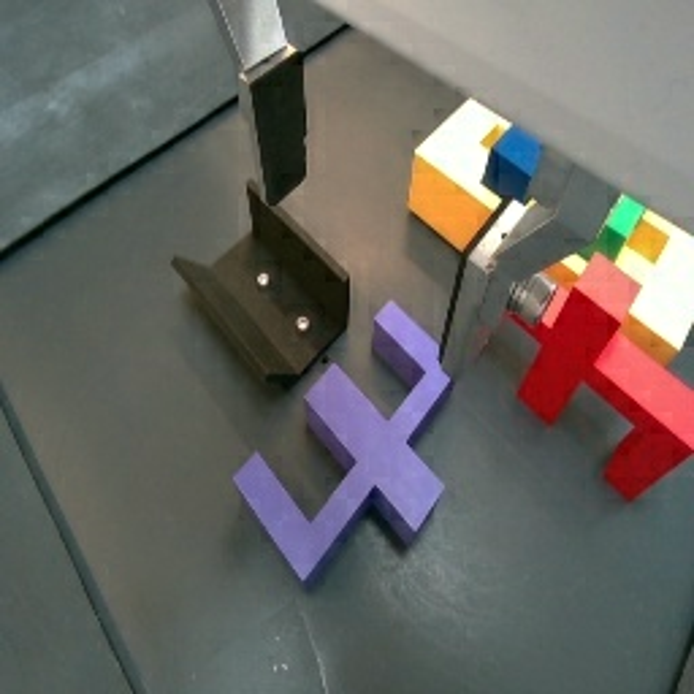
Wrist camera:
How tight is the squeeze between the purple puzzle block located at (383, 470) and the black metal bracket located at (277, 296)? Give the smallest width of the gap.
Roughly 0.023 m
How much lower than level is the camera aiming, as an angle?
Roughly 56°
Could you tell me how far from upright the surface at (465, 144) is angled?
Roughly 90°
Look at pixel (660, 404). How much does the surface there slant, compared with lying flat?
Roughly 1°
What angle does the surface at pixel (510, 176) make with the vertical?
Roughly 1°
